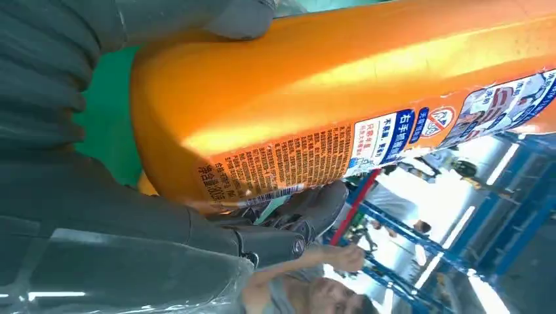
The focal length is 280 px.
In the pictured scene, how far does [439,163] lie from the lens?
11.862ft

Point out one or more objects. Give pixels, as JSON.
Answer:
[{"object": "held bottle", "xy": [341, 98]}]
